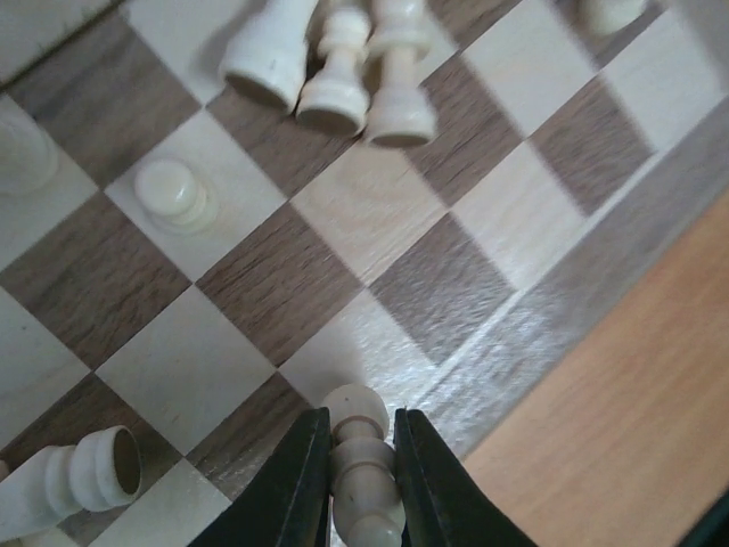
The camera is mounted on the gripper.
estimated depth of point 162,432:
10.7 cm
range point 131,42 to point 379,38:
5.8 cm
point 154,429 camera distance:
10.7 cm
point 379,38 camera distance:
10.3 cm
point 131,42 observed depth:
10.2 cm
